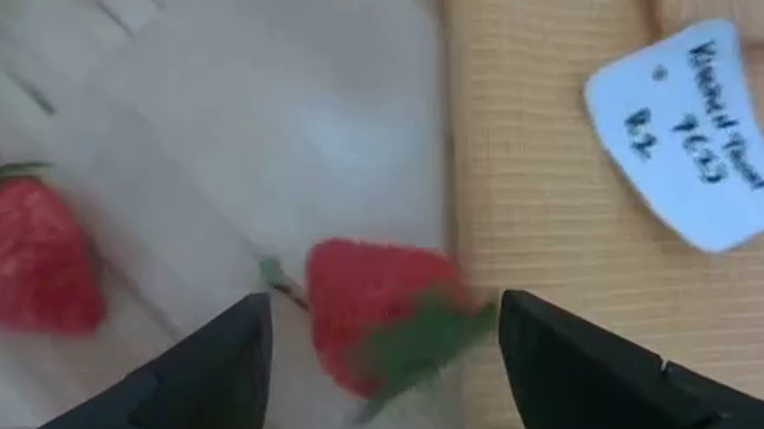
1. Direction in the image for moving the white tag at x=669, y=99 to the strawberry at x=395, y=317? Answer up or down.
down
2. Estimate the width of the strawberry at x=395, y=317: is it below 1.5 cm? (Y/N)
N
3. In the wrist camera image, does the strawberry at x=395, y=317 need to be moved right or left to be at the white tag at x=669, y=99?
right
